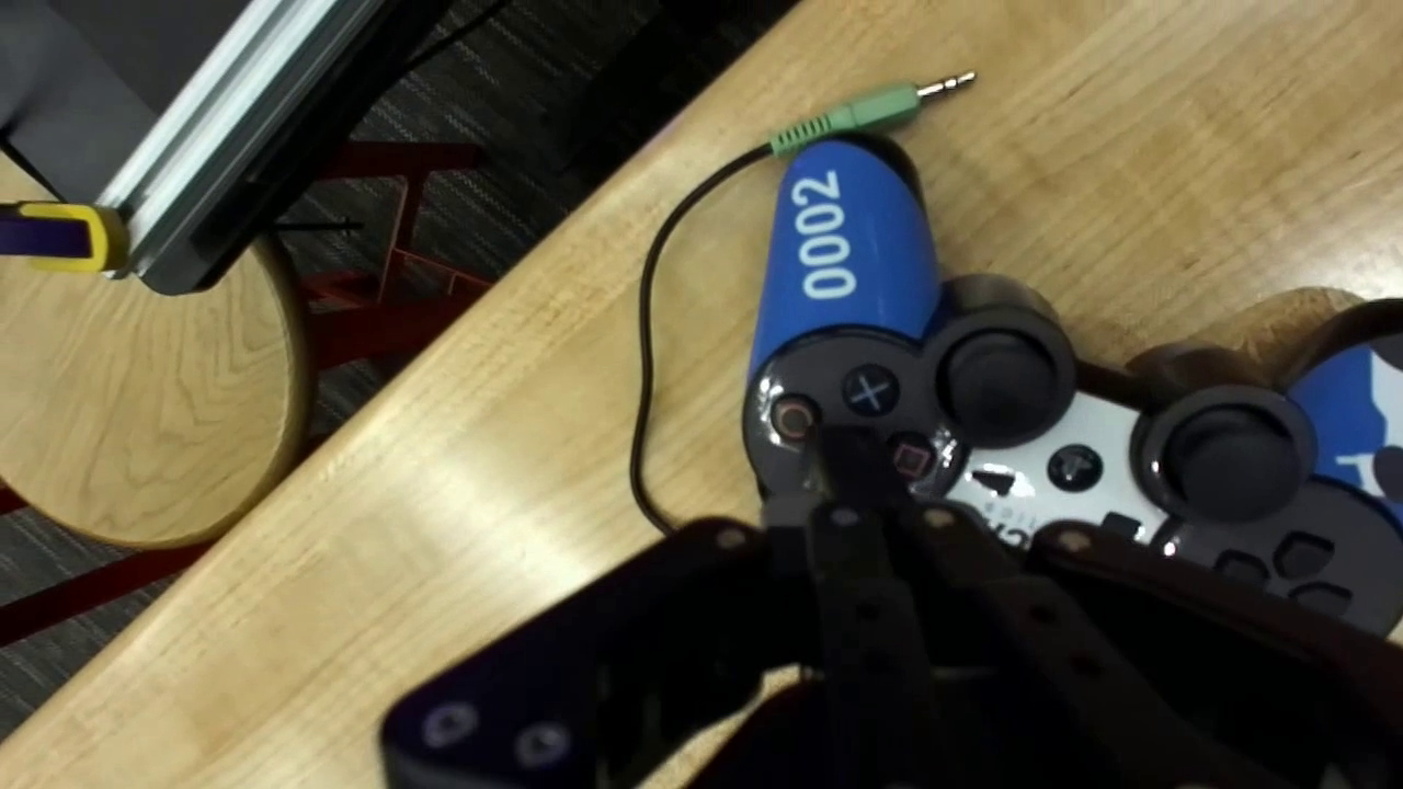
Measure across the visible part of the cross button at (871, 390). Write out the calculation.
True size ≈ 1.1 cm
Endpoints: (843, 396), (897, 385)
Size in the image = √((897 - 843)² + (396 - 385)²) = 55 px
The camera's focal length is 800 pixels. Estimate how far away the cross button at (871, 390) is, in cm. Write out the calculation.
Distance from the camera = focal length × true size / size in the image = 800 × 1.1 / 55 = 16.0 cm
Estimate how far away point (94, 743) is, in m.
0.286
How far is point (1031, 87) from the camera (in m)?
0.192
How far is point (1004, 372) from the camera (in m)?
0.151
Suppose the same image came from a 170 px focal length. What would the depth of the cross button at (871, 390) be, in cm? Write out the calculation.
Distance from the camera = focal length × true size / size in the image = 170 × 1.1 / 55 = 3.4 cm
